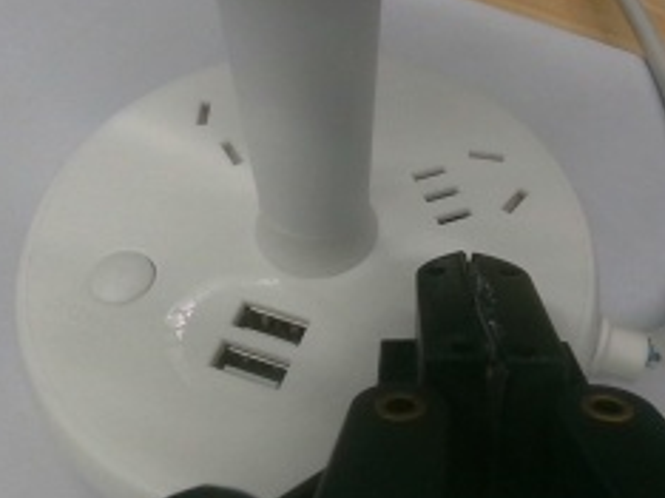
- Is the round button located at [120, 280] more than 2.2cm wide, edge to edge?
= nope
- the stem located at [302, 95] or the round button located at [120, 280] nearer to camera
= stem
